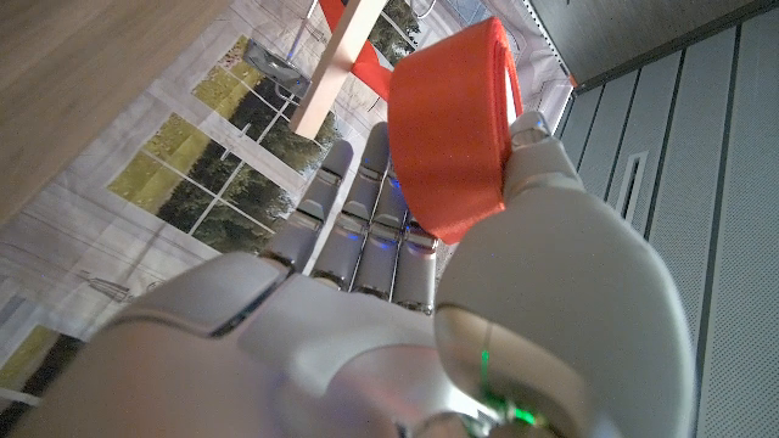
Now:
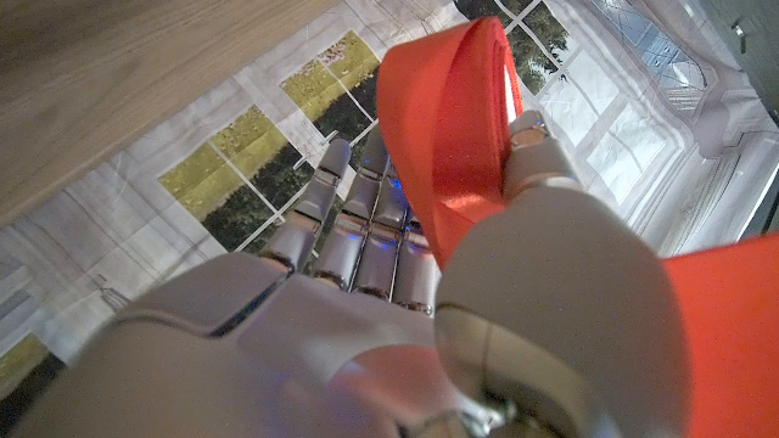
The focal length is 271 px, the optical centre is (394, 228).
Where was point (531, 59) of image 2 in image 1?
[393, 43]
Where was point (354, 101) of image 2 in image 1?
[259, 97]
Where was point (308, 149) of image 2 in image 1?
[229, 142]
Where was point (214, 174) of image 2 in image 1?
[156, 175]
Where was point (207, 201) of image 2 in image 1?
[156, 197]
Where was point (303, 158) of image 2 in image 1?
[227, 150]
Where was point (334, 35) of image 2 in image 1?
[228, 41]
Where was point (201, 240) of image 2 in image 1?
[160, 228]
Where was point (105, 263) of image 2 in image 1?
[83, 261]
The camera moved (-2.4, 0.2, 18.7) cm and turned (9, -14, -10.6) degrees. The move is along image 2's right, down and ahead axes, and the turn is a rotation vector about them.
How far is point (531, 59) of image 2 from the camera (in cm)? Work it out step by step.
In image 1: (393, 43)
Lens distortion: small, but non-square pixels can throw off triangulation
Estimated depth ≈ 51.1 cm
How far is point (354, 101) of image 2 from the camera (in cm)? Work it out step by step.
In image 1: (259, 97)
Lens distortion: small, but non-square pixels can throw off triangulation
Estimated depth ≈ 42.0 cm
